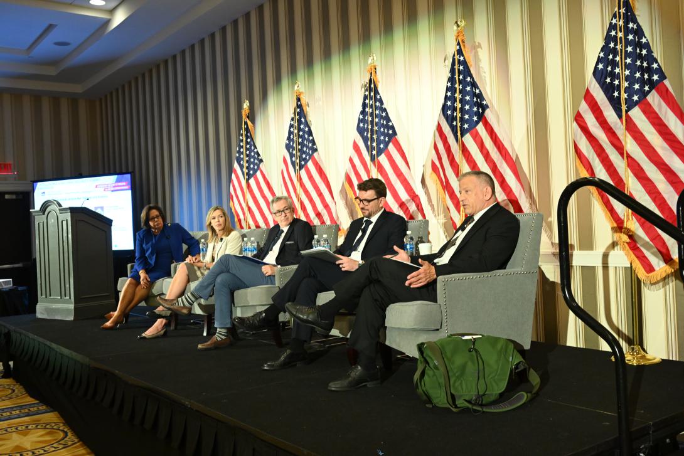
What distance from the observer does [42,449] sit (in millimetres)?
3316

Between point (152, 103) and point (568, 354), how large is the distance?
6.94 meters

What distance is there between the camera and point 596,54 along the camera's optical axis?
12.1ft

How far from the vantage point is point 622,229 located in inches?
138

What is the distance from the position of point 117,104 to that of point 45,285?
4302 millimetres

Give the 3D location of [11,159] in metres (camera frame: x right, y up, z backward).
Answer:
(-5.04, 1.05, -9.44)

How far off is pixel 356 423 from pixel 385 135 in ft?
10.1

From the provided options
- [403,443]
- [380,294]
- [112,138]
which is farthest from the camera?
[112,138]

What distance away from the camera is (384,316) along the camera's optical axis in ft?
10.0

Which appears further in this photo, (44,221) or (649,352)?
(44,221)

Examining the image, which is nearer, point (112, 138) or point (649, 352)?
point (649, 352)

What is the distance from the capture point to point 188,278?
486 centimetres

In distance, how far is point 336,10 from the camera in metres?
5.59

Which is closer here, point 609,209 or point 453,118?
point 609,209

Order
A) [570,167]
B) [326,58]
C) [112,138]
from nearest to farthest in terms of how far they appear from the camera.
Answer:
[570,167] < [326,58] < [112,138]

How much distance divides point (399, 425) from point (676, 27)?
2631mm

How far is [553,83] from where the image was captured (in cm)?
391

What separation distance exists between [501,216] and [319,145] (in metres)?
2.95

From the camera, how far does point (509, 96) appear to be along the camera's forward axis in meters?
4.17

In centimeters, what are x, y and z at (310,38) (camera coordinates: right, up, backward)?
(-30, 180, -589)

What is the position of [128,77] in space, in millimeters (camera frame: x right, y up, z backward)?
(-3112, 2200, -9047)

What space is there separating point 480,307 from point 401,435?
981 mm

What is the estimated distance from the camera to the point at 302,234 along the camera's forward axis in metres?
4.56
